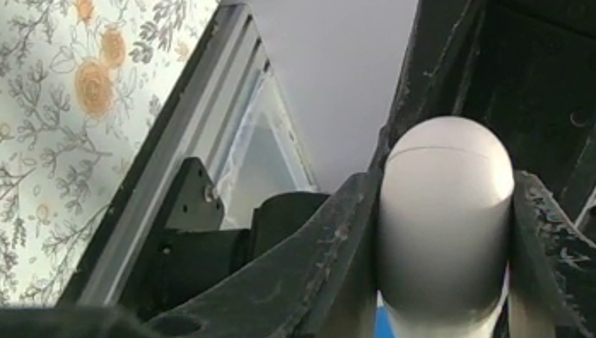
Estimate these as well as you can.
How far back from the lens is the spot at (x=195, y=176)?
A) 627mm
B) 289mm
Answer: A
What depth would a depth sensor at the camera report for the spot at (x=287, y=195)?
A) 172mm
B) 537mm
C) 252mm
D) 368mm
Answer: B
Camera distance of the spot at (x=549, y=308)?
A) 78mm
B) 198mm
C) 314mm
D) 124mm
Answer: A
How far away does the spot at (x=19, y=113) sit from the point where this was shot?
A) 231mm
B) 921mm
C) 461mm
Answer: C
